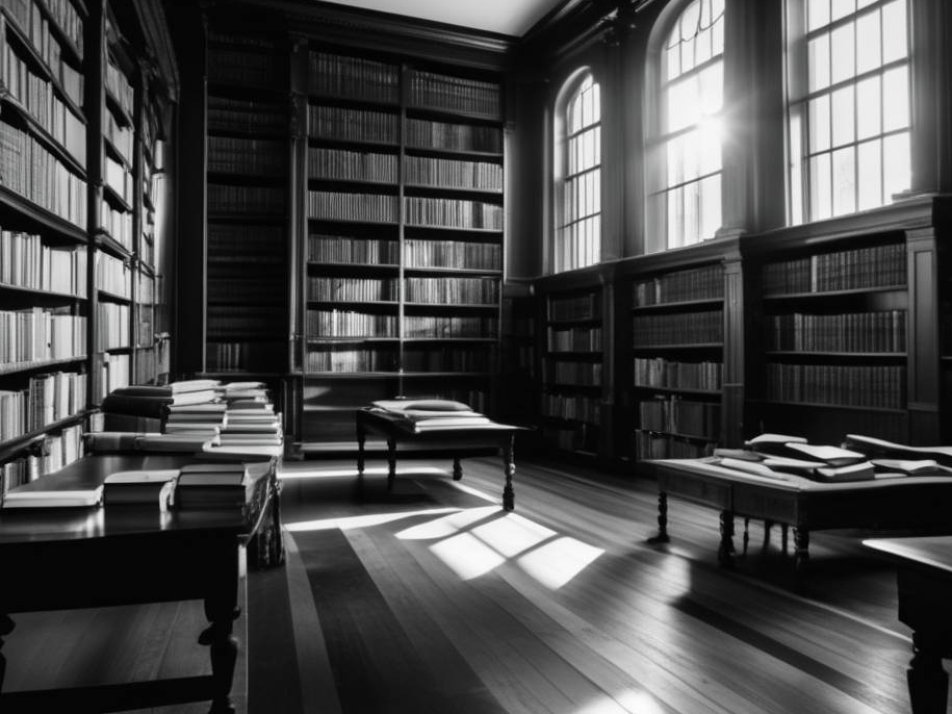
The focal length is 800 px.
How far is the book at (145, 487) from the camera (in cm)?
170.7
